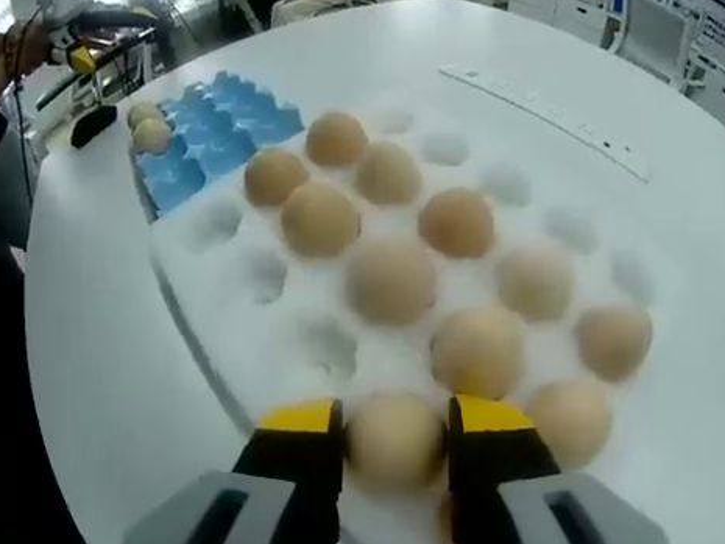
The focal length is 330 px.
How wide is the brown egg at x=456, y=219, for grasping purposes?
4.0 cm
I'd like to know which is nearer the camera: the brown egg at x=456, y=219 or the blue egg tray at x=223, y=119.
the brown egg
